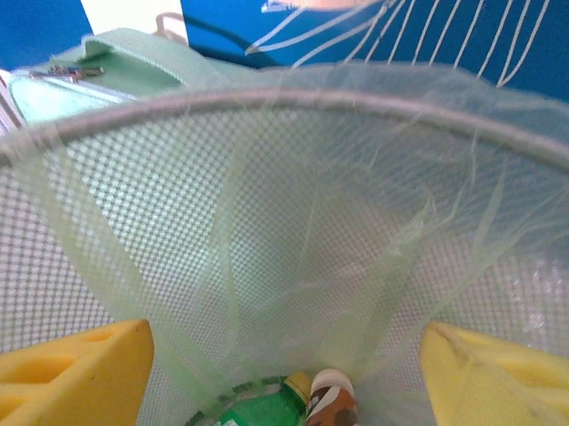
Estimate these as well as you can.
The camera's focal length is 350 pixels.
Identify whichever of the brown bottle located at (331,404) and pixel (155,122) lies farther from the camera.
My answer is the brown bottle located at (331,404).
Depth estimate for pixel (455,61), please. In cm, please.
It's about 19.5 cm away.
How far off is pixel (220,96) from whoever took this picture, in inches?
Close to 4.9 in.
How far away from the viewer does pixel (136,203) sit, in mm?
Roughly 137 mm.
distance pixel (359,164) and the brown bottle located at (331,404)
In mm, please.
About 168 mm.
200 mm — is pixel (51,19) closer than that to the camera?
No.
